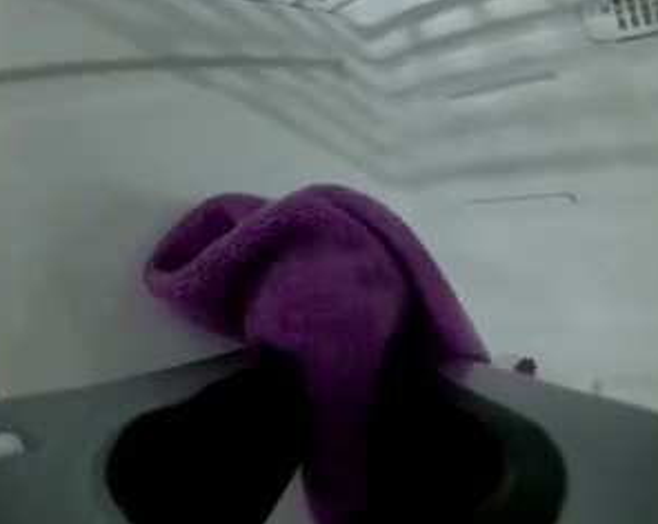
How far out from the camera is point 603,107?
114mm

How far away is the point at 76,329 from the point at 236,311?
0.158ft

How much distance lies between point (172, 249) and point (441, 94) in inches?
5.87

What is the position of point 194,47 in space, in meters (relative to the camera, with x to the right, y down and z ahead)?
(-0.050, -0.075, 0.100)

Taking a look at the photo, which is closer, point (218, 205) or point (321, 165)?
point (218, 205)

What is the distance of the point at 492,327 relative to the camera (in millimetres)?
193

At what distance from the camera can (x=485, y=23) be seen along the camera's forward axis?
0.413ft

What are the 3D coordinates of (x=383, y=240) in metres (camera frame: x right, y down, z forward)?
(0.015, -0.006, 0.094)

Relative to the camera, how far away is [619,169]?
12.2 centimetres

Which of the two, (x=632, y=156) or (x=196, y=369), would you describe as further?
(x=632, y=156)

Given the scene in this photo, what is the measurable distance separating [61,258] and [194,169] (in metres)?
0.051

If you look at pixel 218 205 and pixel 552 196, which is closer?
pixel 218 205

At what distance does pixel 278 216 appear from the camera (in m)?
0.092

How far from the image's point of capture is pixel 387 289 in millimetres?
88

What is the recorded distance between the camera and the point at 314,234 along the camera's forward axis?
0.092 metres

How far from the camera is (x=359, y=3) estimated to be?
0.156 m

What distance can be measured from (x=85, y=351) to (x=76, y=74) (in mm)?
82

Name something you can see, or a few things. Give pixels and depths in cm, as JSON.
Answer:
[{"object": "purple cloth", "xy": [325, 278], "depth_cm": 8.9}]
